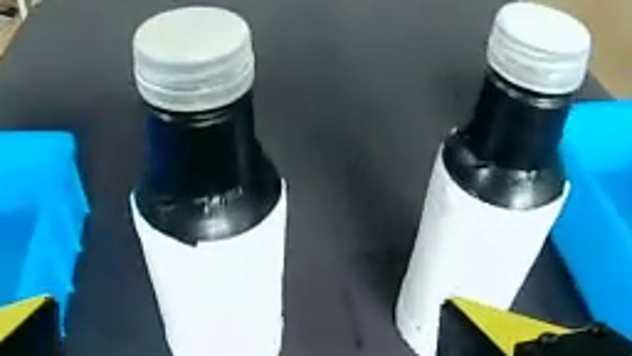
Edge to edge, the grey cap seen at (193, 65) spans 38mm.
